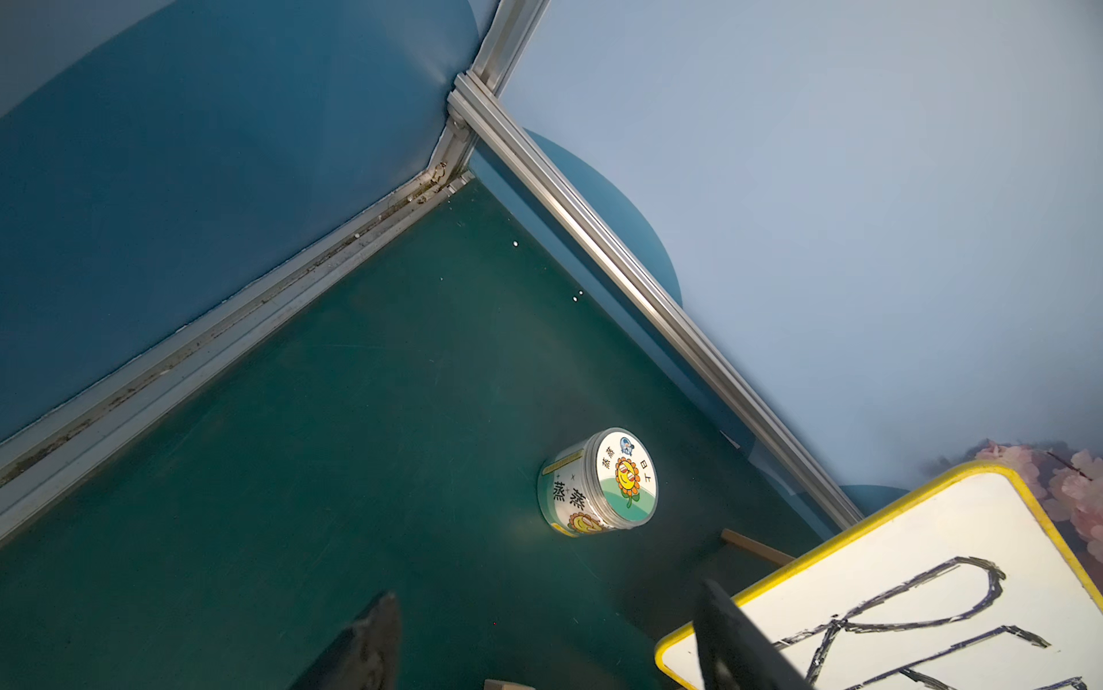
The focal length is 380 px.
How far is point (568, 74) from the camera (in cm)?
41.6
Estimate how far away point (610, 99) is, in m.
0.418
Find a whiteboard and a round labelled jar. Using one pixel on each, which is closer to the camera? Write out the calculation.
Whiteboard: pixel (951, 595), depth ≈ 27.9 cm
Round labelled jar: pixel (599, 482), depth ≈ 31.9 cm
Comparison: 27.9 < 31.9
Closer to the camera: whiteboard
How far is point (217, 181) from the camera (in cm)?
23.6
